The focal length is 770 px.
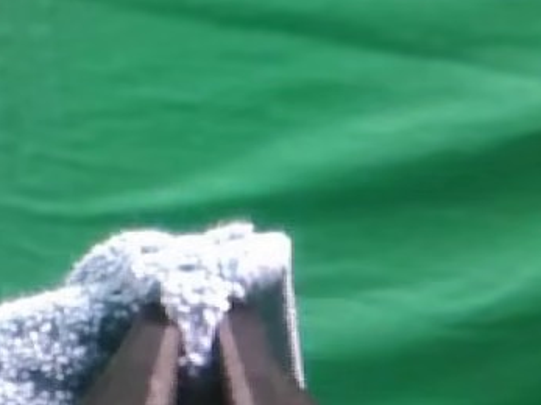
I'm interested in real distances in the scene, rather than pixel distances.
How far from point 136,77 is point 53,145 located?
0.217 ft

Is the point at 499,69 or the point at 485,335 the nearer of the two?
the point at 499,69

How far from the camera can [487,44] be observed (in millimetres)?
332

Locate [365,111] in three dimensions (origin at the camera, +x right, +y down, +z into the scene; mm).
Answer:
(44, -42, 358)

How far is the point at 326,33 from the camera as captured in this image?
0.34m

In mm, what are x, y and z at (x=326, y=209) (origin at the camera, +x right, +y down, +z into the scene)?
(28, 3, 394)

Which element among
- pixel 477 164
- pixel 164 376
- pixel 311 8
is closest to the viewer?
pixel 164 376

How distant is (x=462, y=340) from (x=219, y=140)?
17.2cm

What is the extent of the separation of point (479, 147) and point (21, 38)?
22.0 centimetres

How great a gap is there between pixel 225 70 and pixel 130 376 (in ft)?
0.90

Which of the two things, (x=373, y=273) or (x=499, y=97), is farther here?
(x=373, y=273)

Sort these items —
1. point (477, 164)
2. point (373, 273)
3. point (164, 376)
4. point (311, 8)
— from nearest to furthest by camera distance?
1. point (164, 376)
2. point (311, 8)
3. point (477, 164)
4. point (373, 273)

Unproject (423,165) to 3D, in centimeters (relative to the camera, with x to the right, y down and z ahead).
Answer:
(7.1, -1.8, 36.9)

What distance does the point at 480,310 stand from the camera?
1.370 ft

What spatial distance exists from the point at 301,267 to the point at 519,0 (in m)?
0.18

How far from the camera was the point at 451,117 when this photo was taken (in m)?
0.35

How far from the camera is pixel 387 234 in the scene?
0.40 m

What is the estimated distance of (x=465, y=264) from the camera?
40.2 cm

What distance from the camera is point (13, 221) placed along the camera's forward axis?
0.43m

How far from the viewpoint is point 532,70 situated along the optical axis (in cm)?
33.4

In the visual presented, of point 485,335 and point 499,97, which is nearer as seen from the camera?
point 499,97

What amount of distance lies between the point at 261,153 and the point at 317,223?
5.0cm

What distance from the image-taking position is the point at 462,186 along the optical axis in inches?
14.70
